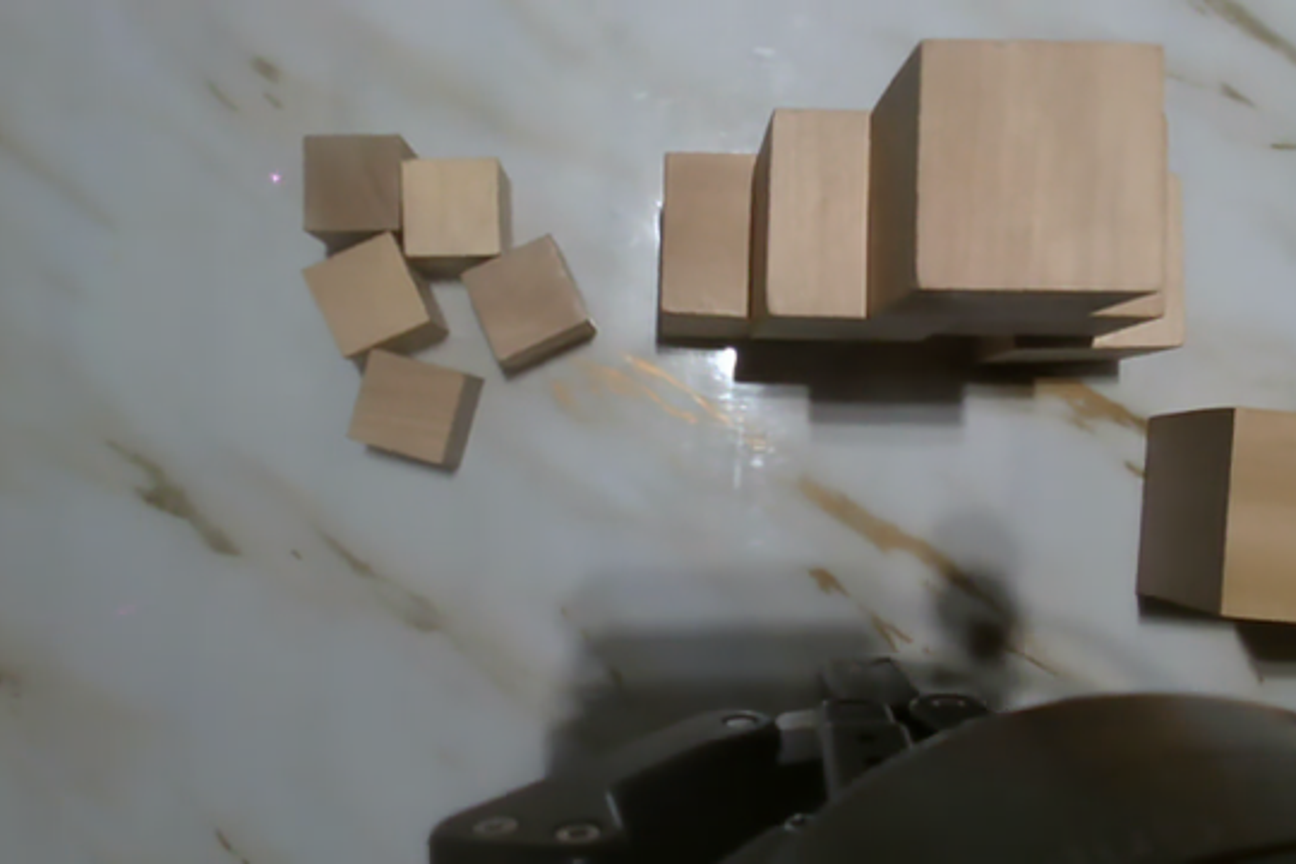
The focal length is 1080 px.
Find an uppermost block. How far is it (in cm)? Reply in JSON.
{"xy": [354, 212], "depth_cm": 32.9}
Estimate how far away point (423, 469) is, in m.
0.36
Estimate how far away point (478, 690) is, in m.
0.35
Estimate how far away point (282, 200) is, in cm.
35.8
